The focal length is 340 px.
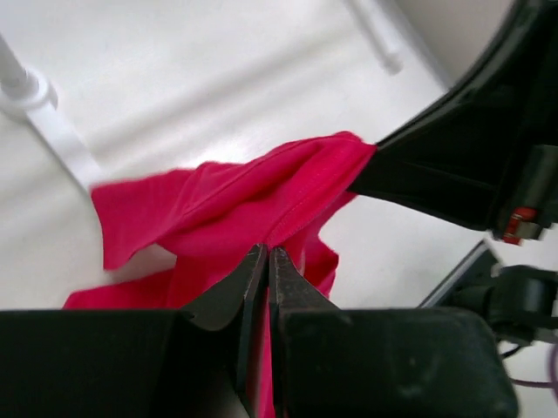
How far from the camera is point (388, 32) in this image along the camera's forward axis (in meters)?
0.566

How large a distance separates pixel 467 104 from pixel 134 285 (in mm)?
353

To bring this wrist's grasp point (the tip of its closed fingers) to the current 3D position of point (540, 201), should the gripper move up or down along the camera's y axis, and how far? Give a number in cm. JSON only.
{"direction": "up", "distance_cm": 2.1}

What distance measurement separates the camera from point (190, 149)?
0.441 meters

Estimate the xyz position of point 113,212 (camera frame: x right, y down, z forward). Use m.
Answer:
(-0.175, -0.002, 0.355)

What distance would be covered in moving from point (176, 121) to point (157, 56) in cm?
9.8

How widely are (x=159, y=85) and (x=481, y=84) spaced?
1.336ft

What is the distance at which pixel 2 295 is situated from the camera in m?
0.349

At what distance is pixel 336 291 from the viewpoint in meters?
0.455

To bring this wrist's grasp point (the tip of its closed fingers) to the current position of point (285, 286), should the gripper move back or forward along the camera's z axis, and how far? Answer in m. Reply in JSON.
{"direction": "back", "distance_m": 0.055}

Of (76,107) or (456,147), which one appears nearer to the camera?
(456,147)

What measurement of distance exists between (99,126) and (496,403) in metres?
0.472

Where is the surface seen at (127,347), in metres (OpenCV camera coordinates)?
(-0.014, 0.012, 0.031)

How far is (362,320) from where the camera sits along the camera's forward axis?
0.033 metres

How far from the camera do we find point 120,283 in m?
0.373

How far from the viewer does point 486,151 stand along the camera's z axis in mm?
156

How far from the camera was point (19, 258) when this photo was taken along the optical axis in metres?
0.361

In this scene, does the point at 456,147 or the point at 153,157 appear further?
the point at 153,157

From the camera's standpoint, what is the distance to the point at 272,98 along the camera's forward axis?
1.616 ft

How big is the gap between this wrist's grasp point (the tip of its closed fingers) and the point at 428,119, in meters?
0.101

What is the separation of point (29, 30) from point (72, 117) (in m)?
0.125

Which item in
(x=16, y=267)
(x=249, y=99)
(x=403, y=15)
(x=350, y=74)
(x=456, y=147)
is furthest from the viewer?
(x=403, y=15)

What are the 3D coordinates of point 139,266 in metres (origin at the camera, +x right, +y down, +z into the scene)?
(-0.162, 0.060, 0.387)

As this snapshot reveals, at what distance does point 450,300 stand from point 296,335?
1.747ft

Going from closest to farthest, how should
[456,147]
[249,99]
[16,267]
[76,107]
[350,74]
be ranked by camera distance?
[456,147]
[16,267]
[76,107]
[249,99]
[350,74]

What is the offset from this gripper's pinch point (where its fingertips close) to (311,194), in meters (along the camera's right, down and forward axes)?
(0.019, -0.025, 0.004)

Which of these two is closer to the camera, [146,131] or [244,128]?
[146,131]
